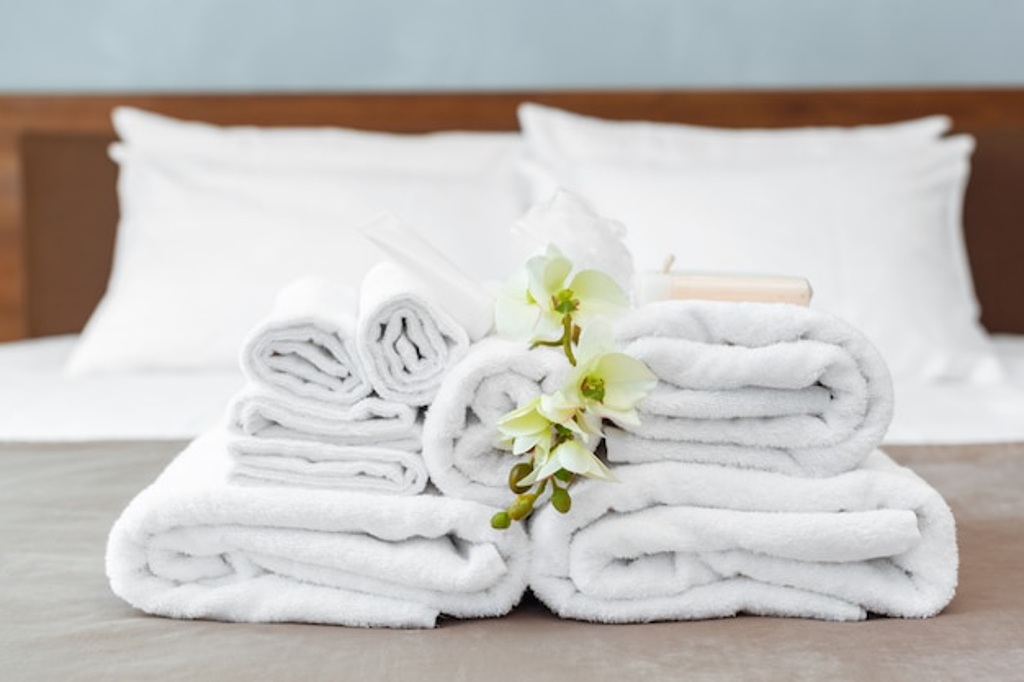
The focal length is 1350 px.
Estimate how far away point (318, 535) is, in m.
1.043
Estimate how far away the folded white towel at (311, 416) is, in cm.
106.8
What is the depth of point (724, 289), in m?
1.180
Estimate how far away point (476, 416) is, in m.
1.041
